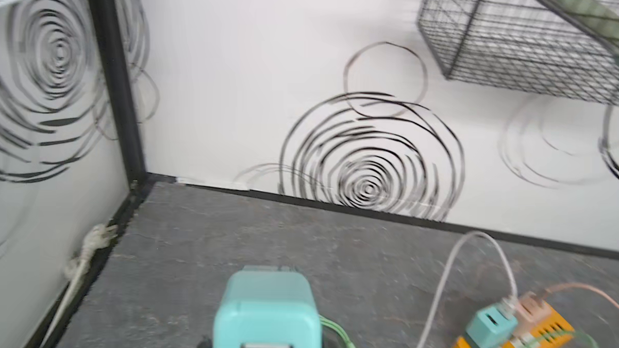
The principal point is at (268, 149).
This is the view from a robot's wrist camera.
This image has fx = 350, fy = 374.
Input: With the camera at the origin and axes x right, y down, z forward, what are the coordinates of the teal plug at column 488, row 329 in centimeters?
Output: [24.2, 17.5, 37.7]
